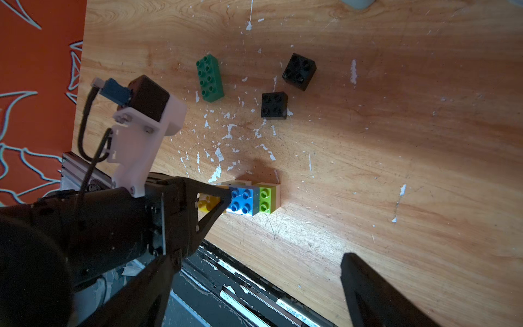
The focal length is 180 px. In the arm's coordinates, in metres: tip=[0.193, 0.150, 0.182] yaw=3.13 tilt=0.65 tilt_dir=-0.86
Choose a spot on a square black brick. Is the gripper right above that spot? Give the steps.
Square black brick: pixel (300, 69)
Going straight down, the gripper lands at: (314, 201)
Gap right in the image: about -0.014 m
Gap up in the image: about 0.161 m
Image right, in the arm's axes = (cos(yaw), sin(yaw)) = (cos(3.13), sin(3.13)) = (-1.000, 0.012)
Image up, in the arm's axes = (-sin(yaw), cos(yaw)) = (-0.012, -1.000)
Move = gap right * image right + gap up * image up = -0.014 * (-1.000, 0.012) + 0.161 * (-0.012, -1.000) = (0.012, -0.161) m
New position = tip + move = (0.193, 0.150) + (0.012, -0.161) = (0.205, -0.011) m
Length of the move = sqrt(0.012^2 + (-0.161)^2) = 0.161 m
Lined up (within 0.02 m)? 0.161 >= 0.02, so no
